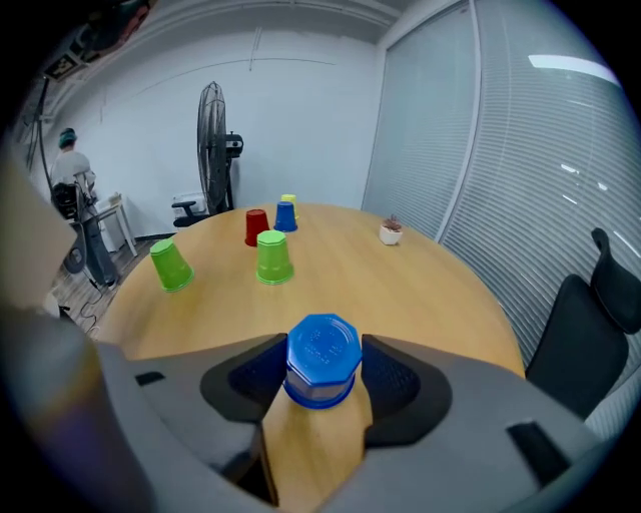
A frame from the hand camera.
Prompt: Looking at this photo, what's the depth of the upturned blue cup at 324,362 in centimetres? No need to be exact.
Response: 8 cm

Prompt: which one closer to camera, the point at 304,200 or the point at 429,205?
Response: the point at 429,205

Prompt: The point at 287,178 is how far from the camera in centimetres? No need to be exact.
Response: 162 cm

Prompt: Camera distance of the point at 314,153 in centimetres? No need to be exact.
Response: 145 cm

